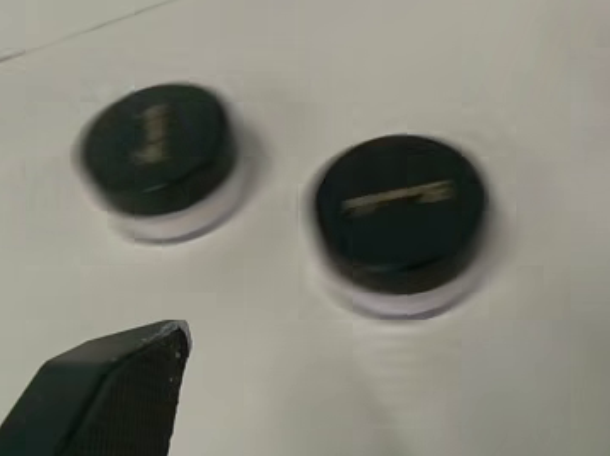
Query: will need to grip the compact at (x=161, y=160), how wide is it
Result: Approximately 4.8cm
